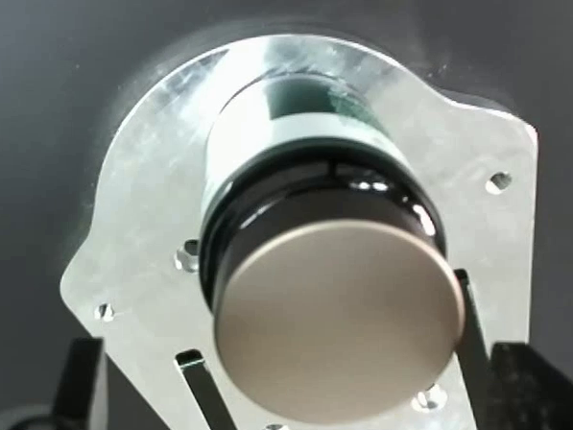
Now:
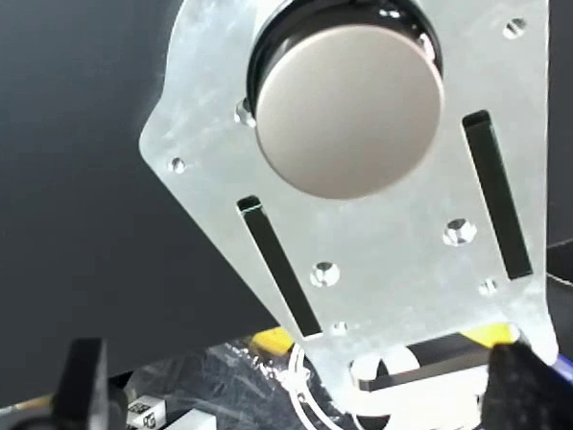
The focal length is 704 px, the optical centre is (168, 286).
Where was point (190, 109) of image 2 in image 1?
[122, 252]
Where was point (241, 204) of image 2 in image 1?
[180, 358]
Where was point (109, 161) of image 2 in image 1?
[24, 298]
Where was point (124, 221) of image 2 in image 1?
[39, 365]
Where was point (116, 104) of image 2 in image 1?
[34, 235]
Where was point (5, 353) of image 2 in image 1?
out of view
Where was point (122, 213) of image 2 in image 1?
[37, 356]
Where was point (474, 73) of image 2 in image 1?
[452, 228]
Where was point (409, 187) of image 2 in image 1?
hidden
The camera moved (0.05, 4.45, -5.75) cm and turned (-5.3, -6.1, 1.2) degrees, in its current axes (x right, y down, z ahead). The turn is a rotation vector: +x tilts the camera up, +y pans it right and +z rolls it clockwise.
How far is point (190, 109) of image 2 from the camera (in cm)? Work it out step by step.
Same point in image 1: (122, 252)
Lens distortion: small
Corrected for the turn = (122, 252) rotated by (5.3, 6.1, -1.2) degrees = (196, 186)
Parallax in y = 186 - 109 = 77 px
Pixels from centre = 186 - 286 = -100 px
Depth = (focal length * move down - pixels from centre * move ahead) / parallax = (704 * 4.45 - (-100) * (-5.75)) / 77 = (3132.8 - 575) / 77 = 2557.8 / 77 = 33.2 cm
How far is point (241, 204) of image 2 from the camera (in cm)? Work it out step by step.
Same point in image 1: (180, 358)
Lens distortion: small
Corrected for the turn = (180, 358) rotated by (5.3, 6.1, -1.2) degrees = (256, 292)
Parallax in y = 292 - 204 = 88 px
Pixels from centre = 292 - 286 = 6 px
Depth = (focal length * move down - pixels from centre * move ahead) / parallax = (704 * 4.45 - 6 * (-5.75)) / 88 = (3132.8 - (-34.5)) / 88 = 3167.3 / 88 = 36.0 cm
